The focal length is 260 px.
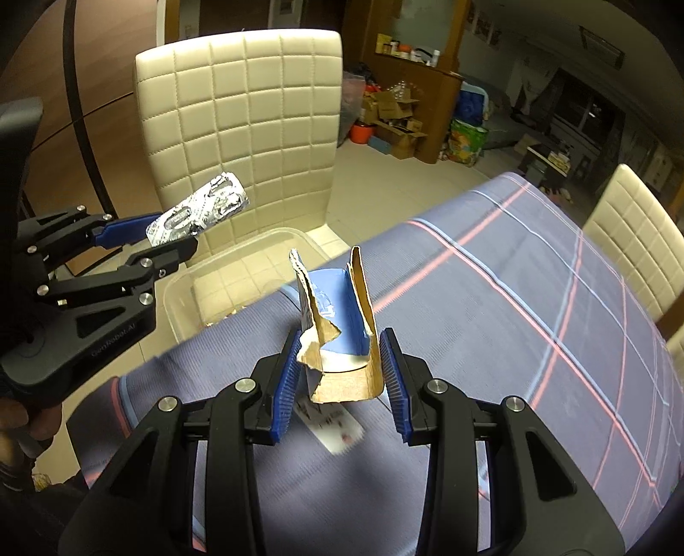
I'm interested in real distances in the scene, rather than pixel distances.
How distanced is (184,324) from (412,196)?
5.462 feet

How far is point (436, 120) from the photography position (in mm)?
1839

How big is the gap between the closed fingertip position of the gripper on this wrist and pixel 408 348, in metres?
0.08

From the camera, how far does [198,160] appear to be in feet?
1.25

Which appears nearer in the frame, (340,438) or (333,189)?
(340,438)

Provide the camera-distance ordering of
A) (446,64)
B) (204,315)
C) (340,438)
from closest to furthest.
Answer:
(340,438), (204,315), (446,64)

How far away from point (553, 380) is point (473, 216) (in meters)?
0.23

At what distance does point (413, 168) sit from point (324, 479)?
2.23 metres

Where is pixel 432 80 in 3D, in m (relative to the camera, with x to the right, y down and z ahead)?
(0.743, -1.580, 1.624)

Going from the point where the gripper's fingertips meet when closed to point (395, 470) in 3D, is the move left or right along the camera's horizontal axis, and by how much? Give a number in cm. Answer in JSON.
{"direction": "right", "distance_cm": 3.3}

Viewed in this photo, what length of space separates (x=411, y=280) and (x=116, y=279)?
218 mm

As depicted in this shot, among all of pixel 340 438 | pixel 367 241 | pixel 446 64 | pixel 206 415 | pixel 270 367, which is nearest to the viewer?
pixel 206 415

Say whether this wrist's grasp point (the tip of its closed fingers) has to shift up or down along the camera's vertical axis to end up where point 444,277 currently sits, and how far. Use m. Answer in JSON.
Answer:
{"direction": "up", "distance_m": 0.033}

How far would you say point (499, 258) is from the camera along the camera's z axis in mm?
268

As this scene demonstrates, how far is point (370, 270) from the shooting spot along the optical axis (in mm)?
231

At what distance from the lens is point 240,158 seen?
43.9 centimetres

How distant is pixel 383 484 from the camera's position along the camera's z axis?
12.3 cm

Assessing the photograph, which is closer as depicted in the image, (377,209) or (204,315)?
(204,315)

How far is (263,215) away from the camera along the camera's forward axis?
571mm

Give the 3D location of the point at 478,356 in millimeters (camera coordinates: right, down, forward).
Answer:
(112, 68, 187)

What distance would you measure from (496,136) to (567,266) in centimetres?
337.9

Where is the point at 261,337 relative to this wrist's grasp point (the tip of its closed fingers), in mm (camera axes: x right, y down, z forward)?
(-58, 9, 49)

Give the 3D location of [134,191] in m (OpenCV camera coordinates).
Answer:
(-1.133, -0.451, 1.063)

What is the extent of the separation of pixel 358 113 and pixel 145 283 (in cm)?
233.3

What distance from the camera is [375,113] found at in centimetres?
196.5

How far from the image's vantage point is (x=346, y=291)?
130mm

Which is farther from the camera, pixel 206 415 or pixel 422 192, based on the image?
pixel 422 192
